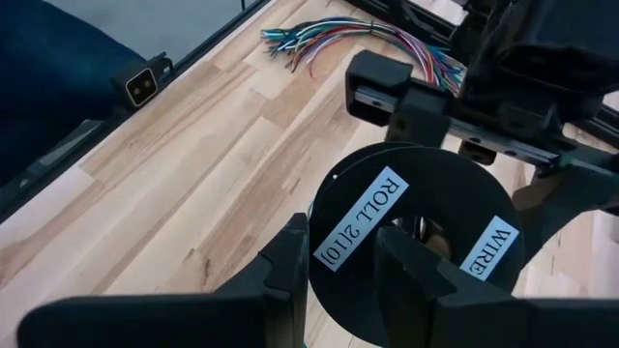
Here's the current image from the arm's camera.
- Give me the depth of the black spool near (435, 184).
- 10.4 cm
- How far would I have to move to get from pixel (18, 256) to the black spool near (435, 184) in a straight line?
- 42.7 cm
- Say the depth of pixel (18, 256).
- 33.0 cm
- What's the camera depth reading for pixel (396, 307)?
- 7.6 cm
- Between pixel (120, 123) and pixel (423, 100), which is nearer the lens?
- Pixel (423, 100)
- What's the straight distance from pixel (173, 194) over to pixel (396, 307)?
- 36.9 cm
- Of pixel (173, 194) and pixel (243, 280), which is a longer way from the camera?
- Pixel (173, 194)
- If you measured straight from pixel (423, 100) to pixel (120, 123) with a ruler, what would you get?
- 40.9 cm
